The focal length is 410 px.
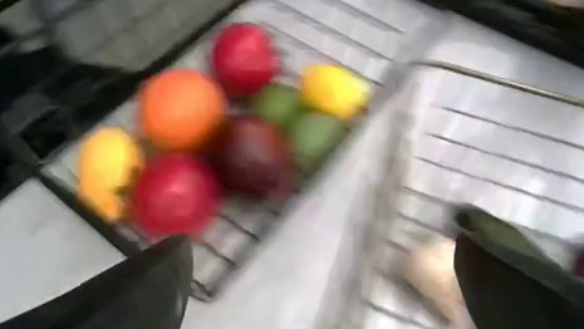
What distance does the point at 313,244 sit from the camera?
1.103 feet

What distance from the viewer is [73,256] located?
0.32 metres

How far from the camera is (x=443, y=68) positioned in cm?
45.7

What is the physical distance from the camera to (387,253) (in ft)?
1.09

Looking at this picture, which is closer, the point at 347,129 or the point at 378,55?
the point at 347,129

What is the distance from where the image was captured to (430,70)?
1.483 feet

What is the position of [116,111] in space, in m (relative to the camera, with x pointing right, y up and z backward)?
(-0.175, 0.053, -0.407)

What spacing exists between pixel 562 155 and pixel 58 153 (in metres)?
0.47

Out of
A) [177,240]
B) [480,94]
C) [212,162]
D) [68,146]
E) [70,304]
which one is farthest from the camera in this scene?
[480,94]

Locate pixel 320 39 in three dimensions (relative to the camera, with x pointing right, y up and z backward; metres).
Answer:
(0.032, 0.141, -0.471)

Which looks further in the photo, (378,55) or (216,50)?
(378,55)

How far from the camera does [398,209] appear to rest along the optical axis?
35.6 centimetres

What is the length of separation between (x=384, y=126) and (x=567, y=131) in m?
0.18

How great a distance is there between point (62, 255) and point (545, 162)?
43.6 cm

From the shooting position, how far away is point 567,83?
0.45 metres

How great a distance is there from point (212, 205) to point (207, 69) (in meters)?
0.19

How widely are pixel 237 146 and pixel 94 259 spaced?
0.482ft

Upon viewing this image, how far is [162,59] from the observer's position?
44.8cm

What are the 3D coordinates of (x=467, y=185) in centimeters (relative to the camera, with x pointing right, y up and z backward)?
(16.0, -1.9, -37.3)

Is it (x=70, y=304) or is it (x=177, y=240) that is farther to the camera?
(x=177, y=240)

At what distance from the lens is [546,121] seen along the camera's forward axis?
1.370ft

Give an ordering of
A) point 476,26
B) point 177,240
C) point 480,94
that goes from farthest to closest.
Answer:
1. point 476,26
2. point 480,94
3. point 177,240

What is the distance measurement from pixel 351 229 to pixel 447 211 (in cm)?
8.8
